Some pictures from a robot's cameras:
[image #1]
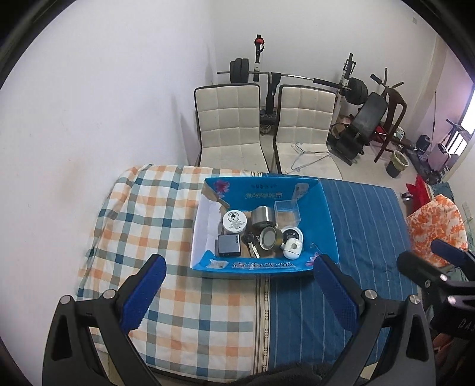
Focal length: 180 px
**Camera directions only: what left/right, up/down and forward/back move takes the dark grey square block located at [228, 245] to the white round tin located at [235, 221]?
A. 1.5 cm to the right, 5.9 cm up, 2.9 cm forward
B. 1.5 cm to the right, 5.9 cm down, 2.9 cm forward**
A. 1.5 cm to the right, 5.9 cm up, 2.9 cm forward

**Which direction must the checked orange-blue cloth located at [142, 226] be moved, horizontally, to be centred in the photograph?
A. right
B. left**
A. right

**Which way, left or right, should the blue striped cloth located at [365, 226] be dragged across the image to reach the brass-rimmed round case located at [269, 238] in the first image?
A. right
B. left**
B. left

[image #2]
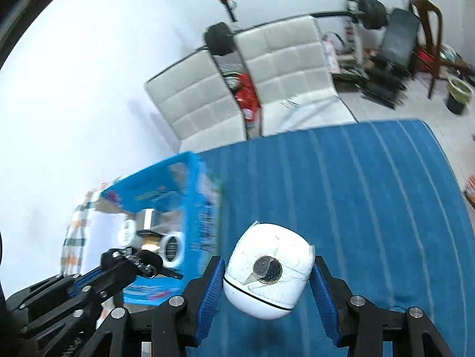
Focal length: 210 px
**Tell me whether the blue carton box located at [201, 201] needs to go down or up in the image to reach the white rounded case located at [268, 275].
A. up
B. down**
B. down

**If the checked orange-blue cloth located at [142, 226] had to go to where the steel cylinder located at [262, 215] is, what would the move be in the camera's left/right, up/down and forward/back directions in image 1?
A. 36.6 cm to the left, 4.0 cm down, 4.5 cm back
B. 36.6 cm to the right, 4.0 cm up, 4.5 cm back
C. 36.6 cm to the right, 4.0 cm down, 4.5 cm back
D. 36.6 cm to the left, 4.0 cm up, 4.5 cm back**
B. 36.6 cm to the right, 4.0 cm up, 4.5 cm back

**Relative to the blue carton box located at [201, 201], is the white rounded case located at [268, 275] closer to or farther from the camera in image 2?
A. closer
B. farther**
A. closer

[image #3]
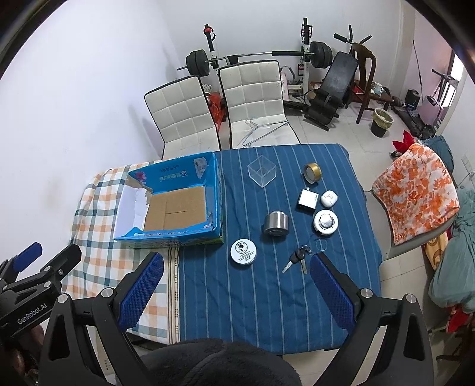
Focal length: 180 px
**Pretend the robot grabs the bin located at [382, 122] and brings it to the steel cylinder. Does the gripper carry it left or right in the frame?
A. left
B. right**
A. left

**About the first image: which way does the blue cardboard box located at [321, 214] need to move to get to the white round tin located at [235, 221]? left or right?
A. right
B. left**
B. left

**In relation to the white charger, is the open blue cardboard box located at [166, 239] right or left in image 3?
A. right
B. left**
B. left

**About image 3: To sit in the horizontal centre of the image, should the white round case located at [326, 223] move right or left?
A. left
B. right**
A. left

